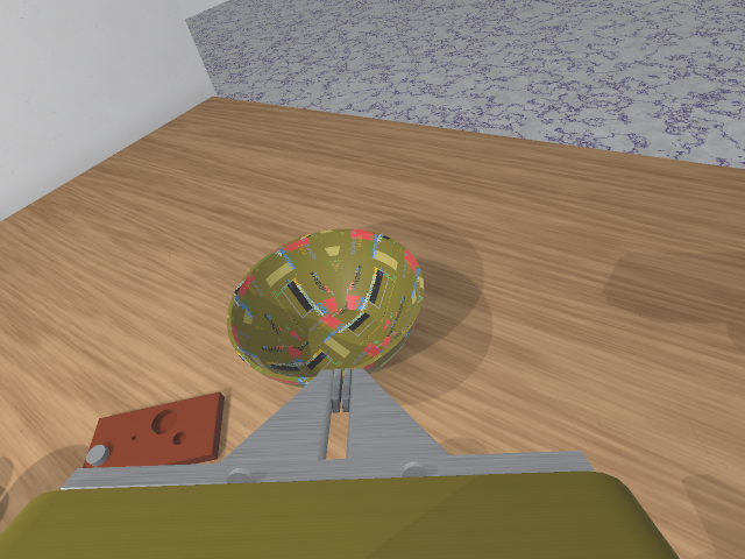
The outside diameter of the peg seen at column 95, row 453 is 1.6 centimetres.
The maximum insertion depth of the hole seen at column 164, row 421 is 0.7 centimetres.
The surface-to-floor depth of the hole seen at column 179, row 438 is 0.6 centimetres.
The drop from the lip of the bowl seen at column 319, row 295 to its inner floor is 7.1 centimetres.
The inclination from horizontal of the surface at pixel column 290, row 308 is 55 deg.
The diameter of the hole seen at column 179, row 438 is 1.2 centimetres.
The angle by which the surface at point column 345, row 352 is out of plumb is 90 deg.
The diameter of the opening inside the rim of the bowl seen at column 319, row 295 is 16.3 centimetres.
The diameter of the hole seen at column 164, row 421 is 2.3 centimetres.
